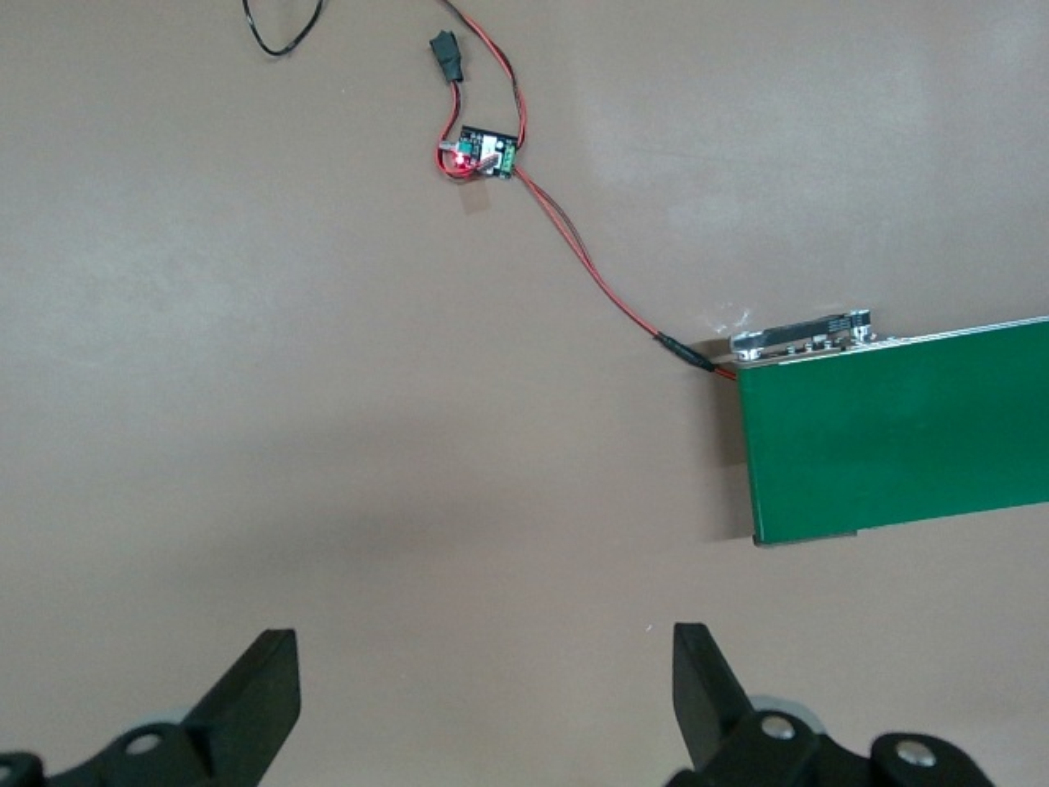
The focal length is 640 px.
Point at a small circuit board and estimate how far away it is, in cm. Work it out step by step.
Location: (479, 146)
Edges: (458, 146), (514, 159)
Apparent span = sqrt((514 - 458)^2 + (159 - 146)^2) = 57 px
Actual span: about 4.8 cm
Distance = focal length * actual span / apparent span = 640 * 4.8 / 57 = 53.9 cm
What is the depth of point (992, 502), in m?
0.51
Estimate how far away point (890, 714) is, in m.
0.62
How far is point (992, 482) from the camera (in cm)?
50.4
